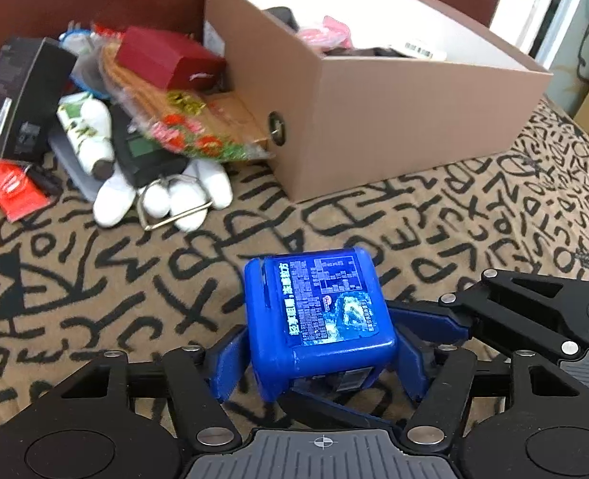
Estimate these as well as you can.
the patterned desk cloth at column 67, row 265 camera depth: 19.7cm.
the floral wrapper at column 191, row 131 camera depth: 21.2cm.
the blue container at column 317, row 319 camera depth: 12.7cm.
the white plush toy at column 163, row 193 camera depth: 22.7cm.
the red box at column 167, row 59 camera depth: 24.5cm.
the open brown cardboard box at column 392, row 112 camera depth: 23.2cm.
